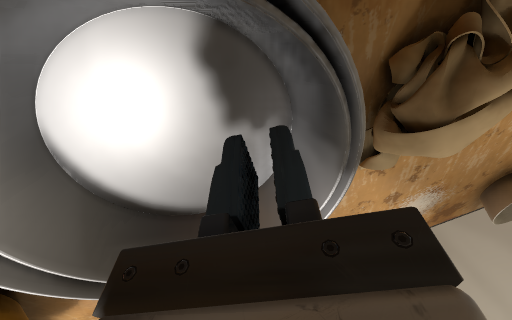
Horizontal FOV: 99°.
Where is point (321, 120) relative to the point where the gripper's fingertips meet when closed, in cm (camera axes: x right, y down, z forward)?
(3.5, -2.1, 0.1)

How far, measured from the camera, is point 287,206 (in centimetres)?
7.7

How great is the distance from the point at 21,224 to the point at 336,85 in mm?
181

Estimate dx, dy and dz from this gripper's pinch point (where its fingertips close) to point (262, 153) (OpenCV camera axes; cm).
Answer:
(0.1, -0.3, 5.2)

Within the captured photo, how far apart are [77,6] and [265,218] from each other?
0.173 meters

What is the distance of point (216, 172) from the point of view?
10.1cm

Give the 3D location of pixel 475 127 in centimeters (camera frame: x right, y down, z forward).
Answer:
(15.8, -2.3, 15.7)

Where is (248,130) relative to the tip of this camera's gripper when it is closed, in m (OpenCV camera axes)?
(-0.010, -0.019, 0.034)

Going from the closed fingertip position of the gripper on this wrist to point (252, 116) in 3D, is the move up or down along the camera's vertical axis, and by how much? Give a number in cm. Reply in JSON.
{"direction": "up", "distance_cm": 2.9}

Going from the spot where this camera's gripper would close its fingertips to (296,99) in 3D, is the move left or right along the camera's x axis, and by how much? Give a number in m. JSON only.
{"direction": "right", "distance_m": 0.023}

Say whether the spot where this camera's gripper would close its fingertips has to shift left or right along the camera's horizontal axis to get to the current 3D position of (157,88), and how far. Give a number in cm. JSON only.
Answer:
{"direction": "left", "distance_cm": 6.3}

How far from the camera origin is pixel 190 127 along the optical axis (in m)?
0.152

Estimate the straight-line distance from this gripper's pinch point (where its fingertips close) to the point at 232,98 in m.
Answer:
0.046

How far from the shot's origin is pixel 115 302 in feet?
0.205

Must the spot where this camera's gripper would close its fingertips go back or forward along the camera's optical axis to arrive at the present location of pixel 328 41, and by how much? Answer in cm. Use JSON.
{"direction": "back", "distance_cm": 4.8}

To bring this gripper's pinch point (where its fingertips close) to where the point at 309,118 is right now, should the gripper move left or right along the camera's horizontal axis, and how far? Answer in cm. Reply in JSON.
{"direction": "right", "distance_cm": 3.1}

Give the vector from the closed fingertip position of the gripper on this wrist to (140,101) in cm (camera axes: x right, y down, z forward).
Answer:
(-7.5, -3.3, 0.2)

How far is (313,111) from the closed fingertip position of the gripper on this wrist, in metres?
0.042

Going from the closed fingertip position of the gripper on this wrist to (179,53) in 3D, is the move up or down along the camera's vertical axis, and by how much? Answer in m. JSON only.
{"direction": "up", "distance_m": 0.057}

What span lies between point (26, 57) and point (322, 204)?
0.177m
